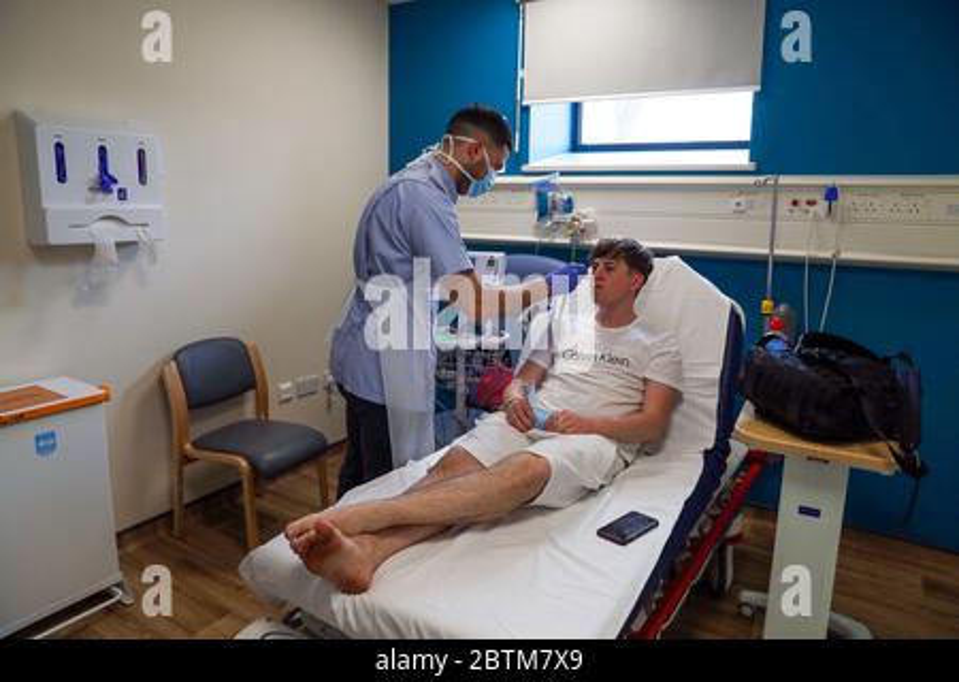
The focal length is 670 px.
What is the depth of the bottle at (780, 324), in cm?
250.2
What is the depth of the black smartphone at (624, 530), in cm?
160.2
